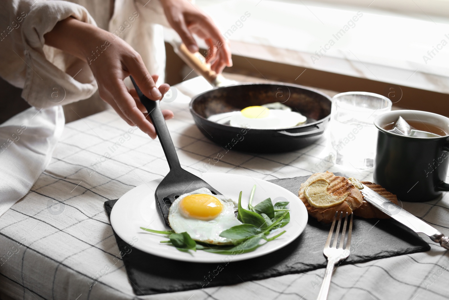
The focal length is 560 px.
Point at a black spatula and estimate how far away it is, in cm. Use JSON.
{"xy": [175, 173], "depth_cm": 66.9}
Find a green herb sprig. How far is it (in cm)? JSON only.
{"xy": [239, 233], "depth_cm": 56.8}
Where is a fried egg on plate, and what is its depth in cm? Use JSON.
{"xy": [203, 216], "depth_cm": 59.5}
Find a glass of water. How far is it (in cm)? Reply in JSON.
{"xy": [355, 126], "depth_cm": 77.2}
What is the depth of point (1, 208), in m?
0.655
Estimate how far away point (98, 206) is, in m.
0.673
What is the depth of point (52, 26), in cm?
74.9
